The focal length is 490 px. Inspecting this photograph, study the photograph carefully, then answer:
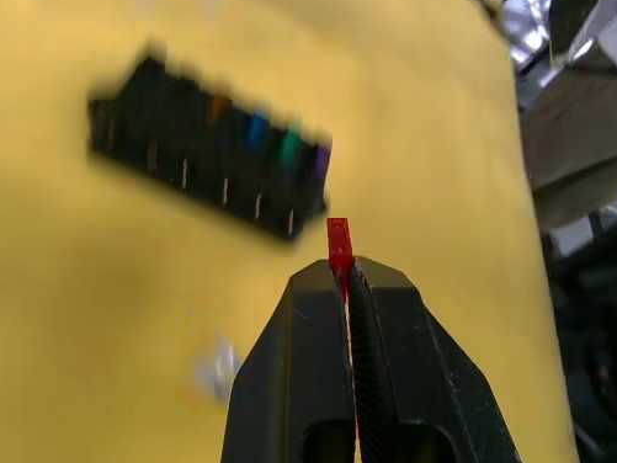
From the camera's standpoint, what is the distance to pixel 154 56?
0.21 m

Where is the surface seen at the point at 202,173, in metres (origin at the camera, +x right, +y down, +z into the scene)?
(-0.044, -0.024, 0.198)

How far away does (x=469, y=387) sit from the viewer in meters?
0.06

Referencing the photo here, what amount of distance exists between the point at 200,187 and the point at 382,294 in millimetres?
142

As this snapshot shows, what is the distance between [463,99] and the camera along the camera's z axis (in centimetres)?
39.4

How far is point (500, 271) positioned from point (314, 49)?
0.617ft

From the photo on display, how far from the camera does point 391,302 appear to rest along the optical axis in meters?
0.07

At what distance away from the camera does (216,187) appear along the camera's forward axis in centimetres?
20.2

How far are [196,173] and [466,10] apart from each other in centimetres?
42.1

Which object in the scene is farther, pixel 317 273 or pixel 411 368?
pixel 317 273

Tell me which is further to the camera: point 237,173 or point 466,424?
point 237,173

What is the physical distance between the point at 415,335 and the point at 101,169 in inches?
7.15

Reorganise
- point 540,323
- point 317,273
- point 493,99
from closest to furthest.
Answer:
point 317,273
point 540,323
point 493,99

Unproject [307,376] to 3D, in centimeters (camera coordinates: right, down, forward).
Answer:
(0.0, 1.9, 6.2)

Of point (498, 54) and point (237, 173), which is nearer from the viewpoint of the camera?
point (237, 173)

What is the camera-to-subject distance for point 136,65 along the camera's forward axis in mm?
202

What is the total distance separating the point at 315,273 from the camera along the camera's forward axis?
86mm

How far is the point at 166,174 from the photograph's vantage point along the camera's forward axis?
0.20 metres

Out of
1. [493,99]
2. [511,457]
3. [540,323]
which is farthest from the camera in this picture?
[493,99]

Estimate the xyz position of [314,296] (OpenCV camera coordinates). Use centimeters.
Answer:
(0.1, 1.0, 7.5)

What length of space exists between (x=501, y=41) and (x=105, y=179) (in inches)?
17.65

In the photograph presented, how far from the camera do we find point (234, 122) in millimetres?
202

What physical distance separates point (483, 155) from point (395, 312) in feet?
1.04
